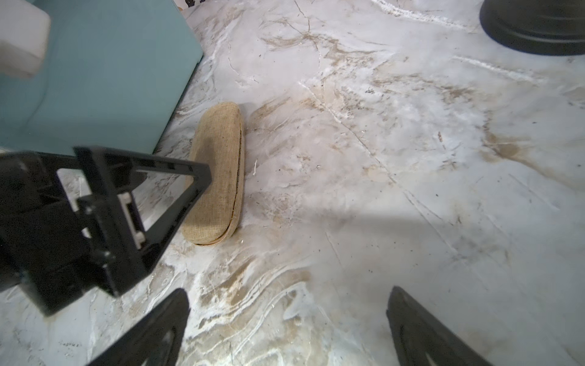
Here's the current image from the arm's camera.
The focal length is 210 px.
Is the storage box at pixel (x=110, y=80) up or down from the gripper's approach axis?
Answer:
Up.
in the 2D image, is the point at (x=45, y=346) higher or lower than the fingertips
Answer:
Lower.
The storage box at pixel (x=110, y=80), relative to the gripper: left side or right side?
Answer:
Left.
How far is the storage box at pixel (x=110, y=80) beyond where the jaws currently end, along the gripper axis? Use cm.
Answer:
21.0 cm.
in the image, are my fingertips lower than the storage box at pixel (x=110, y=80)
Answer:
Yes.
